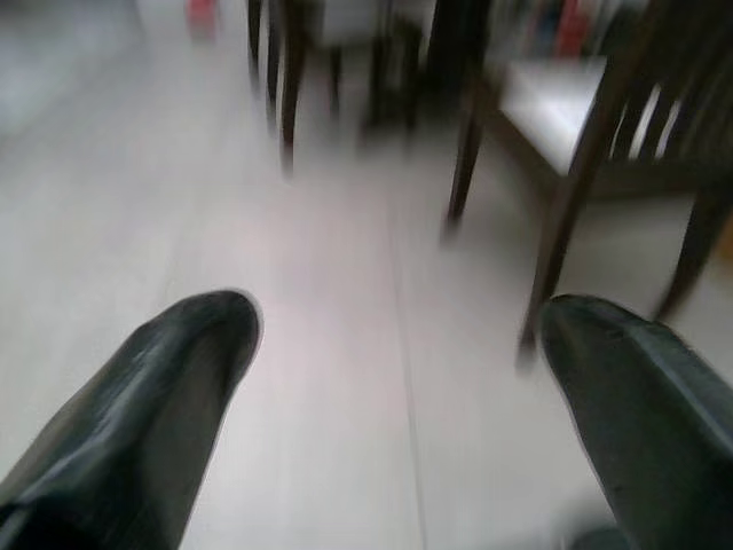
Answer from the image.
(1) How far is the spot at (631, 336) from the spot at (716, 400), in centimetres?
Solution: about 1.5 centimetres
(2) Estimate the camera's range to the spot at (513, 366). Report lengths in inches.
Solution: about 33.6 inches
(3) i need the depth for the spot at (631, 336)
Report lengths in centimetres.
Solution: about 7.5 centimetres
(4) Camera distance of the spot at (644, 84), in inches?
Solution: about 24.0 inches
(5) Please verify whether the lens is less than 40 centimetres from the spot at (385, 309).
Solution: no
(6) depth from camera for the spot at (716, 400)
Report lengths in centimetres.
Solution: about 6.2 centimetres
